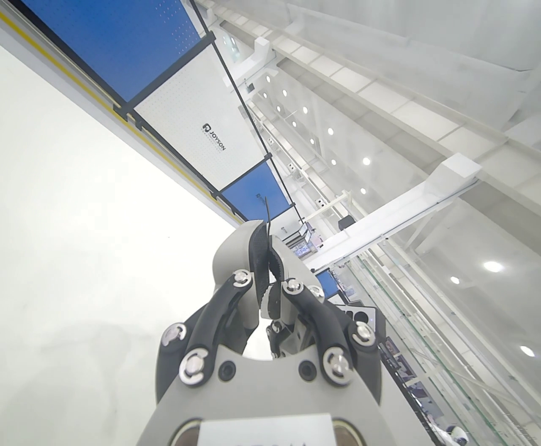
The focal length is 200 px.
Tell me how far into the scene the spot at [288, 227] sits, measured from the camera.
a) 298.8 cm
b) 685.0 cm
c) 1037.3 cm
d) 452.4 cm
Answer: d
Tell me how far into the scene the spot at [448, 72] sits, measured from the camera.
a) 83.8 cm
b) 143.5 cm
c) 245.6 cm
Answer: c
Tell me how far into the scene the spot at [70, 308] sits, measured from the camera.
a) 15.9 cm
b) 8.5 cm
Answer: a
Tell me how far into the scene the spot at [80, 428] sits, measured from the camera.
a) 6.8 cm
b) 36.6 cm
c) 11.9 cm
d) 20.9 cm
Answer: c
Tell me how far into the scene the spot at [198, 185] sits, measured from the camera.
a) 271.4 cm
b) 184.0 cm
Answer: a
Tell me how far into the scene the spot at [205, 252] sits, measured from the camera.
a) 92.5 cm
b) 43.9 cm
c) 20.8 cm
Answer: b
